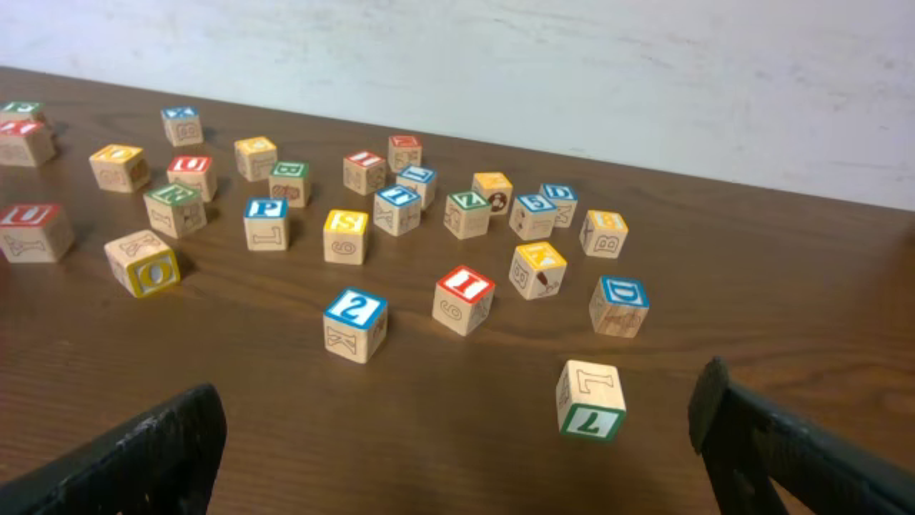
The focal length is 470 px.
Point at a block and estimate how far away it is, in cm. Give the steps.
Pixel: (358, 312)
Edge pixels: (342, 357), (366, 293)
Size in the image = √((366 - 342)² + (357 - 293)²) = 68 px
Actual size ≈ 4.2 cm
Depth = focal length · actual size / size in the image = 470 · 4.2 / 68 = 29.0 cm
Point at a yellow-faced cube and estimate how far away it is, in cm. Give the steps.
Pixel: (140, 256)
Edge pixels: (132, 234), (155, 293)
Size in the image = √((155 - 132)² + (293 - 234)²) = 63 px
Actual size ≈ 4.2 cm
Depth = focal length · actual size / size in the image = 470 · 4.2 / 63 = 31.3 cm
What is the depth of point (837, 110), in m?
0.531
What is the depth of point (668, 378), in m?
0.310
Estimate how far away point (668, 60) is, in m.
0.520
